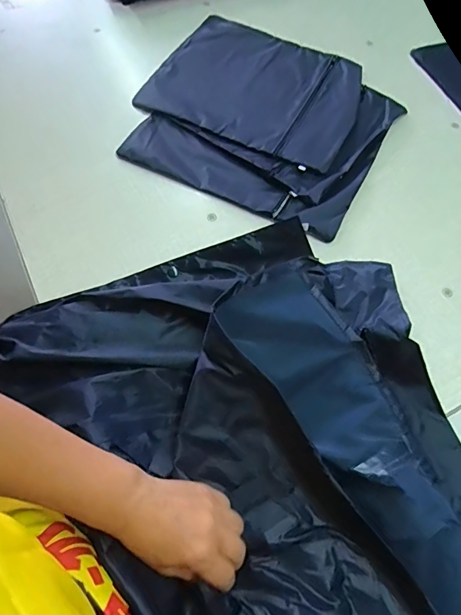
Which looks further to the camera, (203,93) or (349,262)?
(203,93)

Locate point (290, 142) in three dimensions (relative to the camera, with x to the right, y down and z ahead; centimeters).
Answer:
(9.2, -25.1, 63.6)

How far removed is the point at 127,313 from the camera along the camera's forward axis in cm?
47.3

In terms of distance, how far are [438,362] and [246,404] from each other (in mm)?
243

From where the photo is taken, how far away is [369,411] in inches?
16.65

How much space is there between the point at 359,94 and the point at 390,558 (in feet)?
2.190

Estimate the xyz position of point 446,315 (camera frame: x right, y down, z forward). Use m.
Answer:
(0.272, 0.010, 0.526)

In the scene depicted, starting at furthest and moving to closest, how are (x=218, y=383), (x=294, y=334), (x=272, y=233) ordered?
(x=272, y=233) > (x=294, y=334) > (x=218, y=383)

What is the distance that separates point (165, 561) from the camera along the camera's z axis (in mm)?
337

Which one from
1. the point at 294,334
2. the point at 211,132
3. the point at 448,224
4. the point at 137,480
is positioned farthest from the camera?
the point at 211,132

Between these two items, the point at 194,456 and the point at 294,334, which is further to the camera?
the point at 294,334

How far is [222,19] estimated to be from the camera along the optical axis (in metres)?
0.783

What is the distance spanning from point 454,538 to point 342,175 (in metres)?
0.464

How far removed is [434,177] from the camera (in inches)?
24.67

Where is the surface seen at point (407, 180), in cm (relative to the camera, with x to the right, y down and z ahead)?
(26.2, -18.8, 61.9)

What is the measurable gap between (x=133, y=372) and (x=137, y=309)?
8.1 cm

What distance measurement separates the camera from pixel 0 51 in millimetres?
771

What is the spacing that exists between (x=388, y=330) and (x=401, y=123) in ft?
1.299

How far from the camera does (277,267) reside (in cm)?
49.2

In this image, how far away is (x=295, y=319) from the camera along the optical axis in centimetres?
46.7

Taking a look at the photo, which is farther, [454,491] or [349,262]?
[349,262]

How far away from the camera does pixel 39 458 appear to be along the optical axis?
0.327m

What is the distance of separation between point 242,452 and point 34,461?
0.192 m
